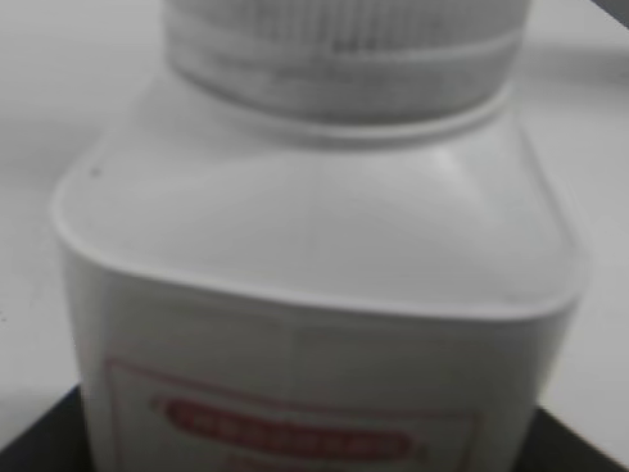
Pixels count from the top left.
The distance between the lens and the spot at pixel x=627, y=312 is eight inches.
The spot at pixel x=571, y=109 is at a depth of thirteen inches.
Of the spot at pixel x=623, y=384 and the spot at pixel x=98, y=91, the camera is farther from the spot at pixel x=98, y=91.
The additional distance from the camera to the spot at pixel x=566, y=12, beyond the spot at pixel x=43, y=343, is twelve inches.
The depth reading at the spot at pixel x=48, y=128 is ten inches.
